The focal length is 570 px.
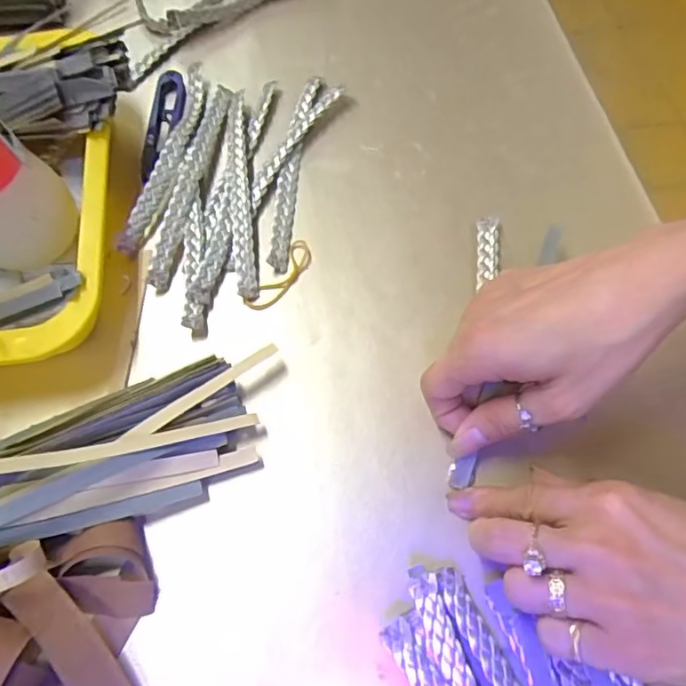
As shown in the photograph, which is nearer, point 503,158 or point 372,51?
point 503,158

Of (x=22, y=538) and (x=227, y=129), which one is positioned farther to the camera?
(x=227, y=129)

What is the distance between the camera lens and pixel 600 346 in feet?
0.780

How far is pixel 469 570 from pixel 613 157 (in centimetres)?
27.6

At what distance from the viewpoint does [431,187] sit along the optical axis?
1.260 ft

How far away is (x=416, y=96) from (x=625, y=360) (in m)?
0.277

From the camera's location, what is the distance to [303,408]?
0.310 m

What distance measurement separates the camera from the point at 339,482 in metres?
0.290

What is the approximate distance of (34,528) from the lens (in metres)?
0.259

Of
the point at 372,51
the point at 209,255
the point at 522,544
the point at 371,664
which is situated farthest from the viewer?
the point at 372,51

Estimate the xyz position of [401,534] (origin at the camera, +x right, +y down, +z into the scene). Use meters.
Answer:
(0.029, 0.095, 0.279)

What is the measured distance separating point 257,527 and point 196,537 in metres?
0.030

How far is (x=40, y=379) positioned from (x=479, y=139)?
12.83 inches

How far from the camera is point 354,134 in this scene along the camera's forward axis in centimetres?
40.3

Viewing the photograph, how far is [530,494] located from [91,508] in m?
0.207

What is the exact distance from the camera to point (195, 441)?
0.284 meters

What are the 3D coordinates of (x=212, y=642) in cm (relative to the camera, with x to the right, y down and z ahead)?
(-6.0, 13.9, 26.2)

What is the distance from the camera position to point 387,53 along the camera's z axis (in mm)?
443

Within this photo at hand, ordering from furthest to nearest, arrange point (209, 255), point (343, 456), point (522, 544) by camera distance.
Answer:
point (209, 255), point (343, 456), point (522, 544)

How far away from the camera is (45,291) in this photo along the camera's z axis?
30.0 centimetres

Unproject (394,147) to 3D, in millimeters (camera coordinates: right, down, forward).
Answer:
(37, -138, 398)

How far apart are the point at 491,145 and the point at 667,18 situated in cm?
169.2

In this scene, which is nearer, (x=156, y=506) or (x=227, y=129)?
(x=156, y=506)
